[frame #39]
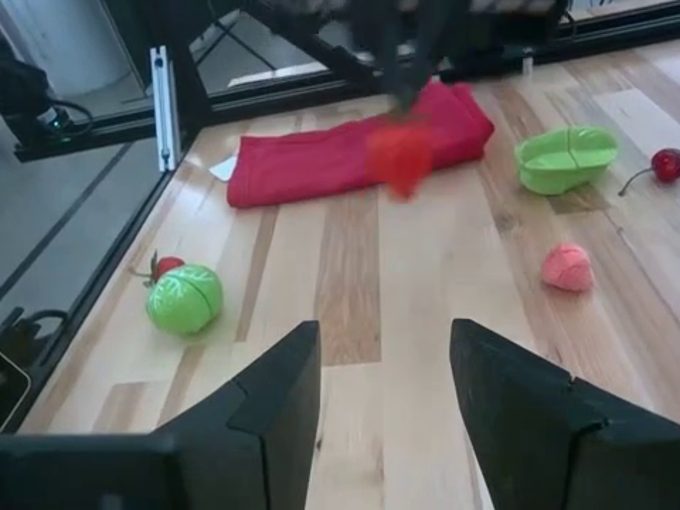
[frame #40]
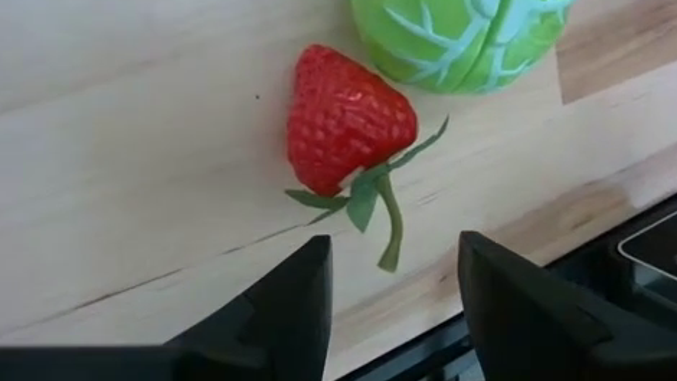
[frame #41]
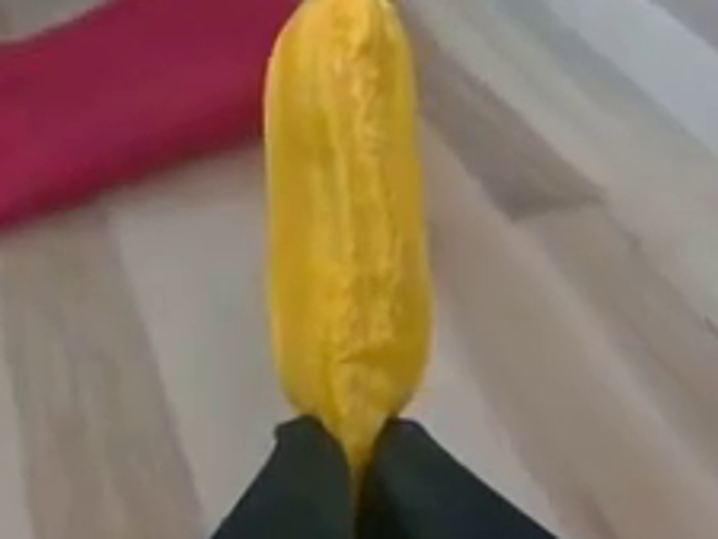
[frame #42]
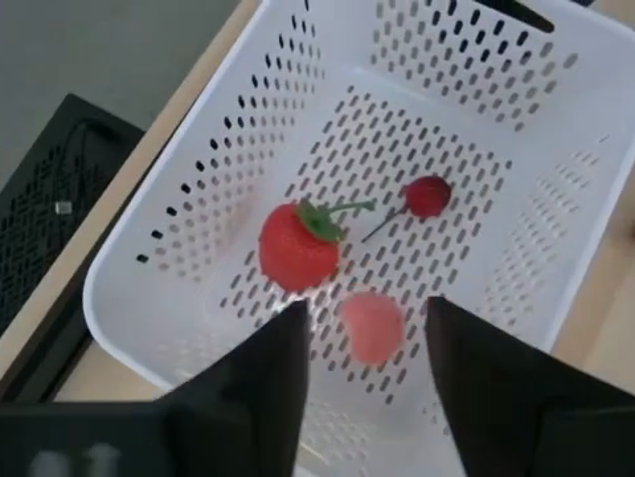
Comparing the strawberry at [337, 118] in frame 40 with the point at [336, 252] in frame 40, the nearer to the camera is the strawberry at [337, 118] in frame 40.
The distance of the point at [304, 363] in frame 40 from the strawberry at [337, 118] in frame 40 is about 4.9 cm.
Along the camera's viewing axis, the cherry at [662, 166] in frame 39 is 33.1 cm out.
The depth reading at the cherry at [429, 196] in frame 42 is 22.2 cm.
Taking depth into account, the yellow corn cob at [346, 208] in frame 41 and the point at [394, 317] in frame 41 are 1.2 cm apart.
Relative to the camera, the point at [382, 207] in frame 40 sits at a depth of 13.7 cm.
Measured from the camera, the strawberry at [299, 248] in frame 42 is 19.9 cm away.
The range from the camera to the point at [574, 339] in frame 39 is 25.3 cm.
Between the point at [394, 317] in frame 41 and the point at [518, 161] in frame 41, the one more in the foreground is the point at [394, 317] in frame 41.
